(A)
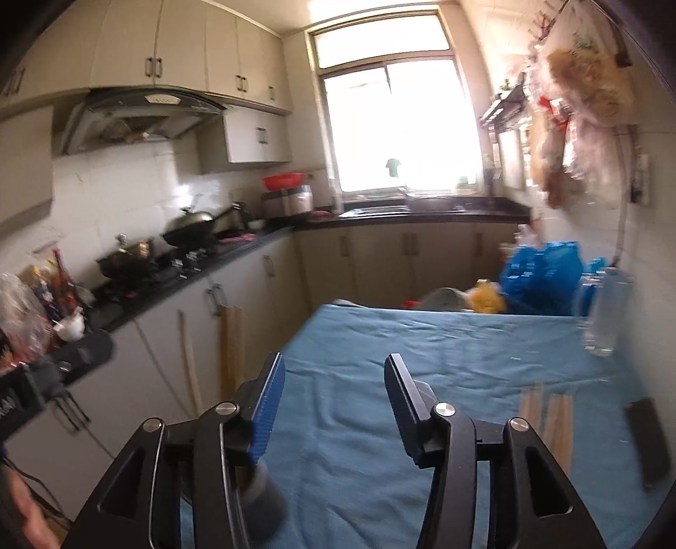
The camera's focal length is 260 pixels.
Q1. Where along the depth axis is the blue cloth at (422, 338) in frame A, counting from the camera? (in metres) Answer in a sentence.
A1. The camera is separated from the blue cloth at (422, 338) in frame A by 0.45 metres.

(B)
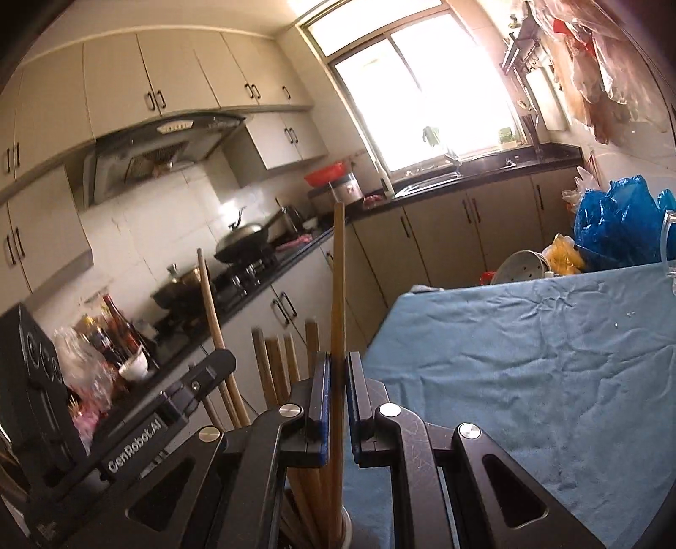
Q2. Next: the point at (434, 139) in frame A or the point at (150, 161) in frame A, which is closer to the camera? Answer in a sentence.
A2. Comparing the point at (434, 139) in frame A and the point at (150, 161) in frame A, the smaller distance from the camera belongs to the point at (150, 161) in frame A.

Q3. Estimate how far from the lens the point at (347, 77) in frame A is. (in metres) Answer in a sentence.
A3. The camera is separated from the point at (347, 77) in frame A by 1.57 metres.

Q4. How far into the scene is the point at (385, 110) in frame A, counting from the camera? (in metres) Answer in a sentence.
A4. The photo places the point at (385, 110) in frame A at a depth of 1.59 metres.

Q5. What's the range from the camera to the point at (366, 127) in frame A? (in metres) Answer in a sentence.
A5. The estimated depth of the point at (366, 127) in frame A from the camera is 1.71 metres.

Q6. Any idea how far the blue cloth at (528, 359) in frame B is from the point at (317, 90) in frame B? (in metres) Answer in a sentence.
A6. The blue cloth at (528, 359) in frame B and the point at (317, 90) in frame B are 2.17 metres apart.

